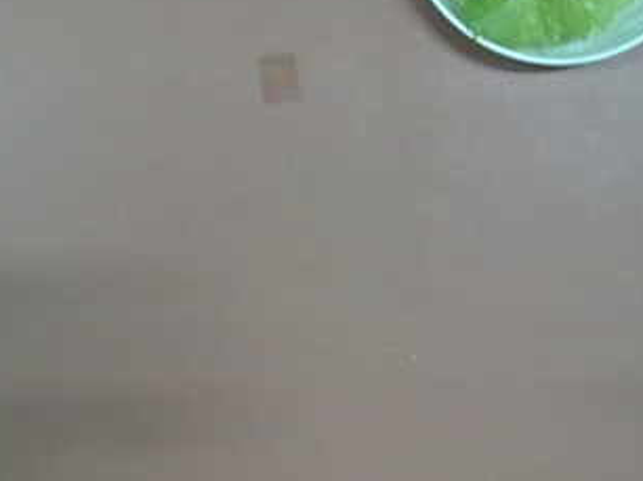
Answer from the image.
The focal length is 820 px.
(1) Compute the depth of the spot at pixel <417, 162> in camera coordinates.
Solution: I'd estimate 524 mm.
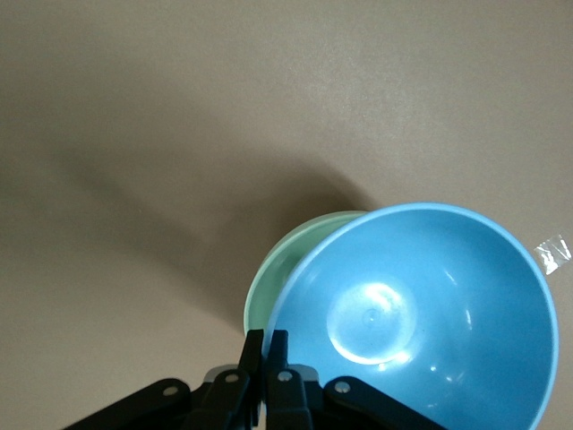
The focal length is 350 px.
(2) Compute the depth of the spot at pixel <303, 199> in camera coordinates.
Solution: I'd estimate 244 mm.
